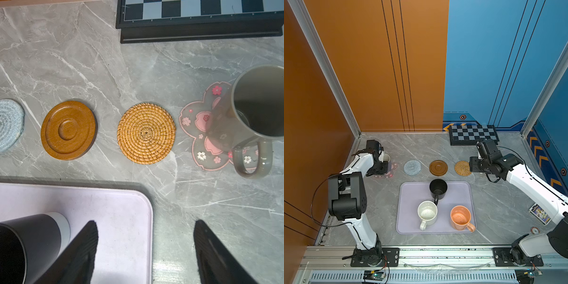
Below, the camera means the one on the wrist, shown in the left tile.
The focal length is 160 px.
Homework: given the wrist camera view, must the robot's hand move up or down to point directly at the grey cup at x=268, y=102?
Up.
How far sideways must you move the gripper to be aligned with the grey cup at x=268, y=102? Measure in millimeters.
170 mm right.
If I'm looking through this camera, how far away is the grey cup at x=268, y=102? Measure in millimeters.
About 218 mm.
